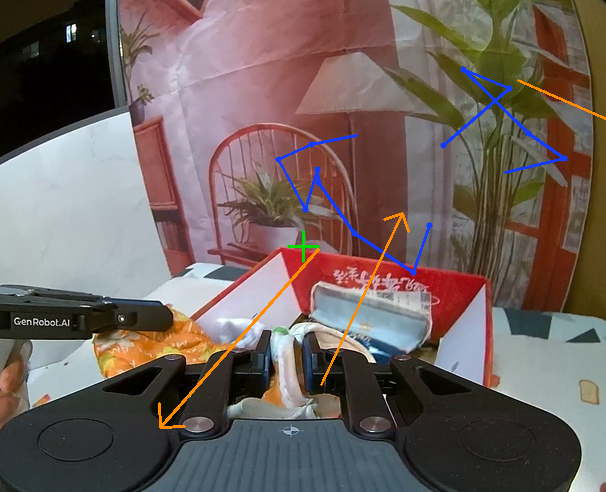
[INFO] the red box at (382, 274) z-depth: 40.3cm
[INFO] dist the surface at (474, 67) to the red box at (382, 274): 42.7cm
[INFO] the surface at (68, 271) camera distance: 103.6cm
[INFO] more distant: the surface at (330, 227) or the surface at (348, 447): The surface at (330, 227)
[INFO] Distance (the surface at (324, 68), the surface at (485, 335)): 56.3cm
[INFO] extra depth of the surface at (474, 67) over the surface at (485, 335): 16.7cm
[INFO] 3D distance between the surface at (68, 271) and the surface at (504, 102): 158.3cm
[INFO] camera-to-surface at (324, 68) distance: 55.1cm
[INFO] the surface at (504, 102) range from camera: 41.8cm
